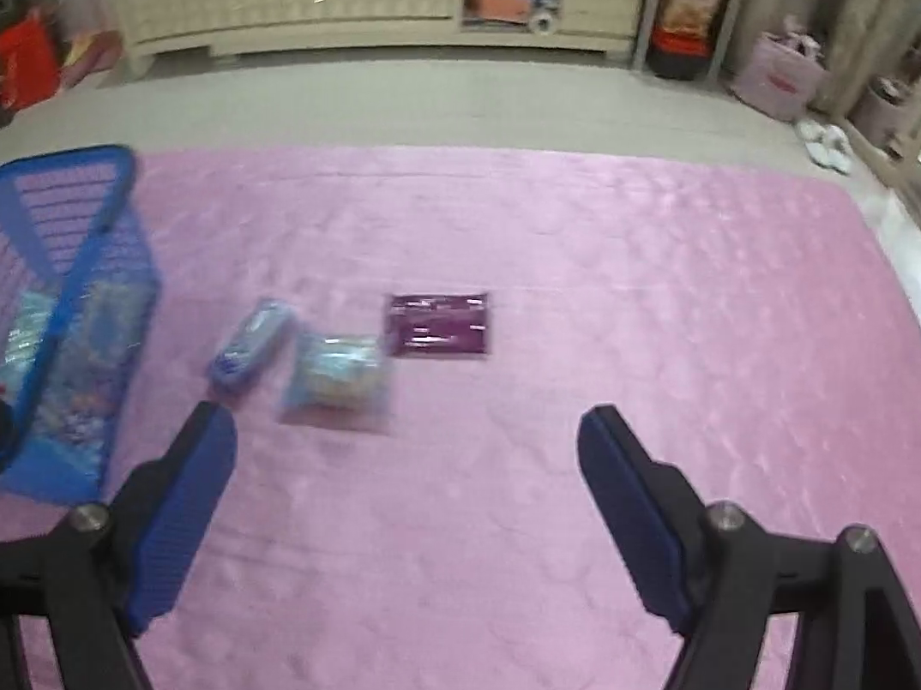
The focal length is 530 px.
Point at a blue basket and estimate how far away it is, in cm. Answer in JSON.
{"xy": [52, 226], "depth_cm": 37.1}
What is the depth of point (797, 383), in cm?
31.4
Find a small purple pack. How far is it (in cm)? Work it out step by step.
Location: (419, 323)
Edge pixels: (386, 325), (488, 323)
Size in the image = √((488 - 386)² + (325 - 323)²) = 102 px
Actual size ≈ 7.1 cm
Distance from the camera = focal length · actual size / size in the image = 530 · 7.1 / 102 = 36.9 cm
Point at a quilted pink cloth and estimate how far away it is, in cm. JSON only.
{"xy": [410, 609], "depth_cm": 23.6}
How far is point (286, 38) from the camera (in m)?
1.468
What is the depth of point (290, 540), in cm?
26.3
